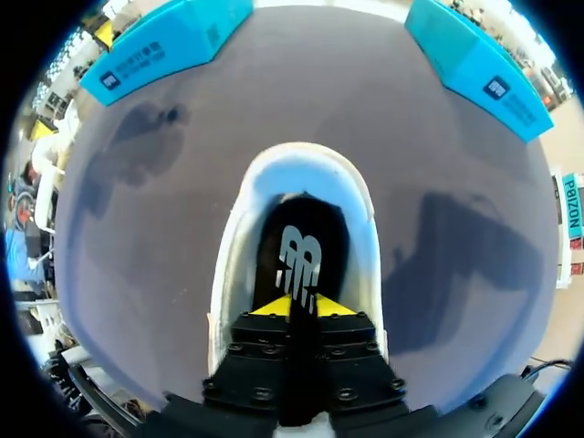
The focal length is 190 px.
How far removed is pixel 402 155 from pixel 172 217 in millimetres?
265

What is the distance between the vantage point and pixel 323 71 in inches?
7.95

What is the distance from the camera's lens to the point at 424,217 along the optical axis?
178 millimetres

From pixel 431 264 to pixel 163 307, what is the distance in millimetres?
305

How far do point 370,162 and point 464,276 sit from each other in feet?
0.60

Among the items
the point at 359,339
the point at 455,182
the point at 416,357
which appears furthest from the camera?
the point at 455,182

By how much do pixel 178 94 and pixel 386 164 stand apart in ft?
1.04

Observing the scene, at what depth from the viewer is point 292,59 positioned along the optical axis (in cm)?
20.6

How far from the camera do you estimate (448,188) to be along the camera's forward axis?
0.598 feet

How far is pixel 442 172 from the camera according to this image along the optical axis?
0.18 meters

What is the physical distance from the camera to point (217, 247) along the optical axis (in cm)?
17.3

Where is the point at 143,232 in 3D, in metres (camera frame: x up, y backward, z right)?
(-0.009, -0.174, -0.197)

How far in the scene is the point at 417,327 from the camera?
6.42 inches

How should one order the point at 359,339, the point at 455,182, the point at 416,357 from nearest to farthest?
1. the point at 359,339
2. the point at 416,357
3. the point at 455,182

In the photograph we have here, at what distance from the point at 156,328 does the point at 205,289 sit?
0.354 ft

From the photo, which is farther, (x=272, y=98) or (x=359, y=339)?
(x=272, y=98)

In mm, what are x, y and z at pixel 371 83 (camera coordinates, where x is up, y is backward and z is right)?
(194, -200, 92)

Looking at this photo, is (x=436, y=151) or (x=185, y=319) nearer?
(x=185, y=319)

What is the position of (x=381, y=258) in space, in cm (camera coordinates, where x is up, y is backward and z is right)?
(-3.3, -17.2, 7.4)

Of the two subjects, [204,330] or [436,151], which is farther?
[436,151]

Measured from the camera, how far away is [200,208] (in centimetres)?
17.7

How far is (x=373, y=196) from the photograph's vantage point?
0.590 feet

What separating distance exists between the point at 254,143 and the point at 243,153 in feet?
0.05
